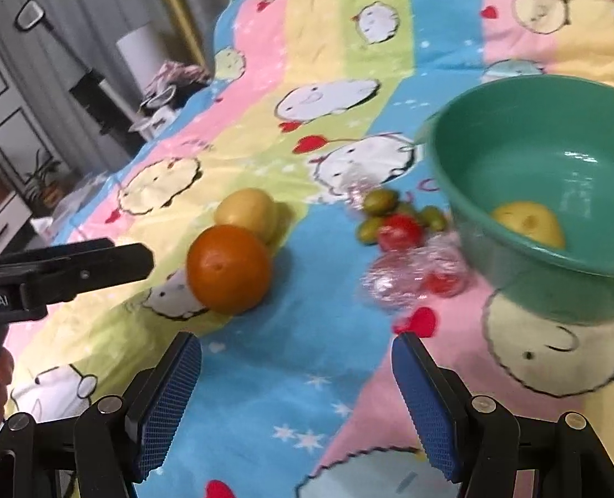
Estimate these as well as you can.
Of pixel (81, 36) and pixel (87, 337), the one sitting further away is pixel (81, 36).
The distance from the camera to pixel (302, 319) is 230 mm.
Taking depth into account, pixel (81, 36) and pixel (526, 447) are 1939 mm apart.
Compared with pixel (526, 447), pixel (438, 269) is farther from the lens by 133 mm.
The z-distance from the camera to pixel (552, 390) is 136 mm.
